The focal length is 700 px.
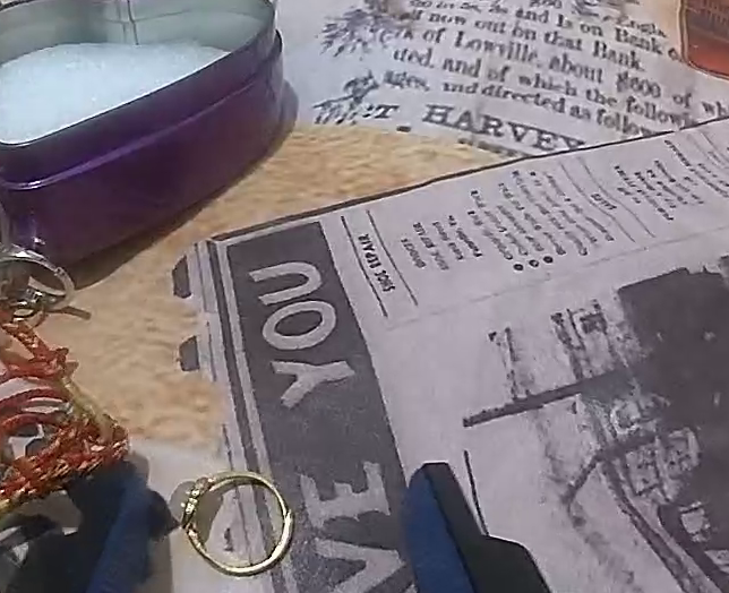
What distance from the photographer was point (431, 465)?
4.62 inches

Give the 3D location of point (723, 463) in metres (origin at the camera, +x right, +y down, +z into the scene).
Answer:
(0.075, 0.033, 0.128)

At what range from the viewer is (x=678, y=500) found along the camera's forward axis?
0.124 meters

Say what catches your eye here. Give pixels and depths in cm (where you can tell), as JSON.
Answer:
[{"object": "newspaper-print cloth", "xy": [686, 355], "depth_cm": 14.3}, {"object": "gold ring", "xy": [241, 521]}]

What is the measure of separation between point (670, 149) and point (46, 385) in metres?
0.180

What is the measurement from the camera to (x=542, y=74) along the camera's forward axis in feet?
0.702

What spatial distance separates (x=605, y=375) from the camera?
141 mm

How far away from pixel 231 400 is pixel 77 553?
0.054 meters

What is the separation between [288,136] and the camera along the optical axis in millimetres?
197

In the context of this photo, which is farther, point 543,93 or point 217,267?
point 543,93

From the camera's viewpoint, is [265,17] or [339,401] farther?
[265,17]

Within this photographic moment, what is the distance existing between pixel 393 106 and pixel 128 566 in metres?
0.155

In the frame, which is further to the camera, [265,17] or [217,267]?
[265,17]

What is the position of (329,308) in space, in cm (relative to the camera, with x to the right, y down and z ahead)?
(-0.7, 0.3, 15.1)

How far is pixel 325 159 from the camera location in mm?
187

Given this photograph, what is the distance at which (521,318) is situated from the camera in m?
0.149

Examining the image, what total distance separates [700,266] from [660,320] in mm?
23

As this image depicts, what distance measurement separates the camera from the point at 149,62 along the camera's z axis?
0.188 m
